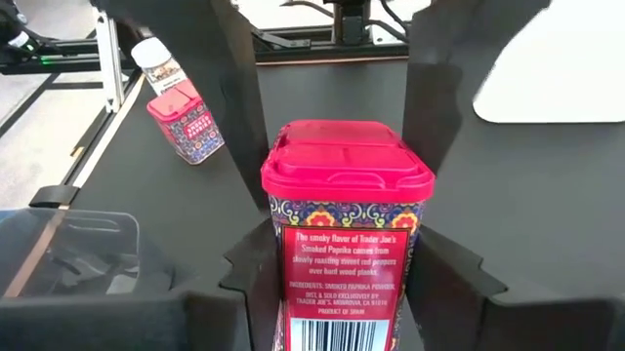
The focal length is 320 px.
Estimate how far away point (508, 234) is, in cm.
30.7
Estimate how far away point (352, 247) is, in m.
0.087
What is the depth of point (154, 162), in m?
0.413
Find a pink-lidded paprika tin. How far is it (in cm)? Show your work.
Location: (179, 111)
Opposite edges: (166, 91), (208, 155)
Apparent size = √((208 − 166)² + (155 − 91)²) = 77 px
Real size ≈ 8.8 cm
Distance from the camera = focal length × real size ÷ apparent size = 320 × 8.8 ÷ 77 = 36.6 cm
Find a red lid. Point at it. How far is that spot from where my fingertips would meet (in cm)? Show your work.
Where the fingertips would meet: at (343, 230), depth ≈ 10.9 cm
Red lid: at (350, 171), depth ≈ 8.3 cm
Forward = object depth − fingertip depth = 8.3 − 10.9 = -2.6 cm
Right of the fingertips ≈ -0.1 cm
Down from the fingertips ≈ -2.0 cm
Distance = √(forward² + right² + down²) = √((-2.6)² + (-0.1)² + (-2.0)²) = 3.3 cm
